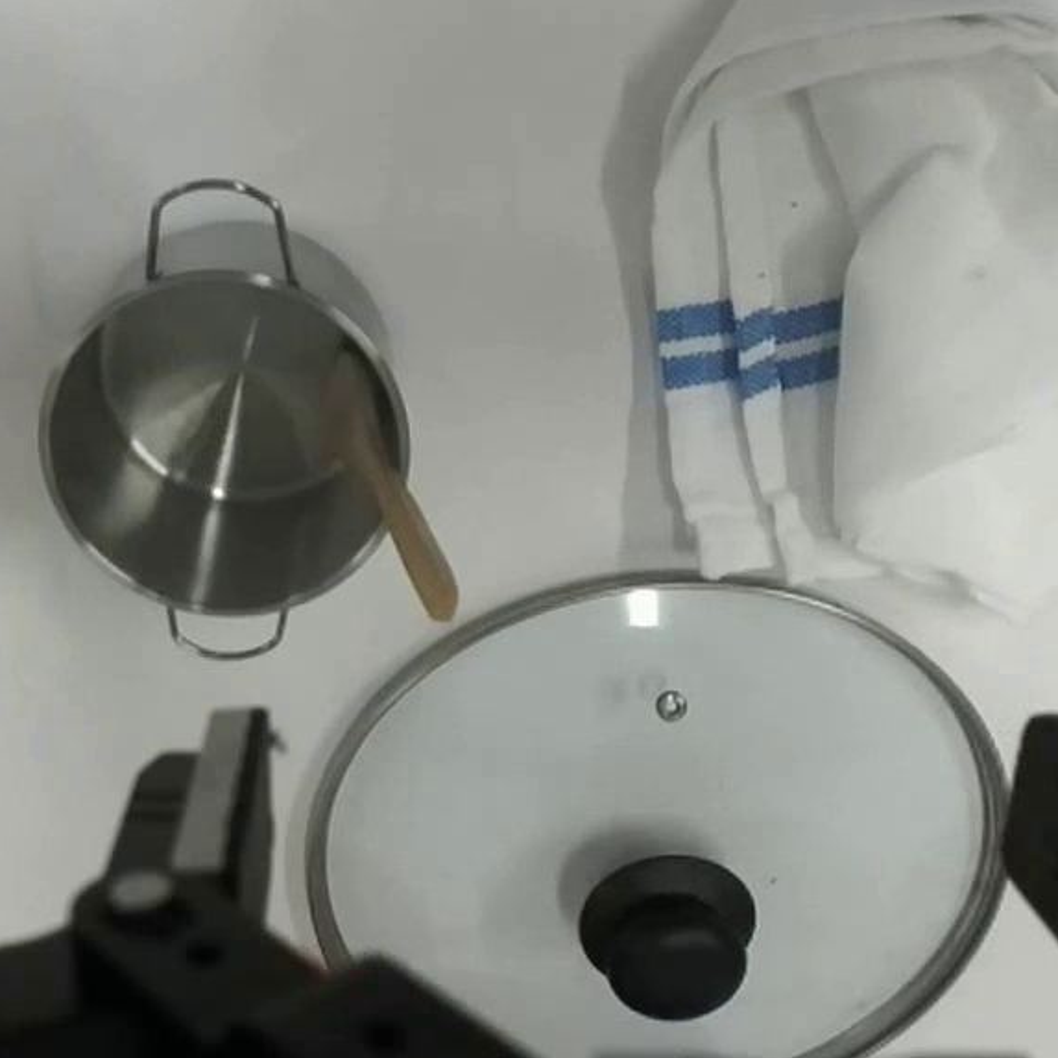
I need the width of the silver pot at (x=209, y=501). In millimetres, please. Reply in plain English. The true width of the silver pot at (x=209, y=501) is 108 mm.
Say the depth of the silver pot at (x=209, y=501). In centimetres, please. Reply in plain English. Measured from the camera, the silver pot at (x=209, y=501) is 41.9 cm away.
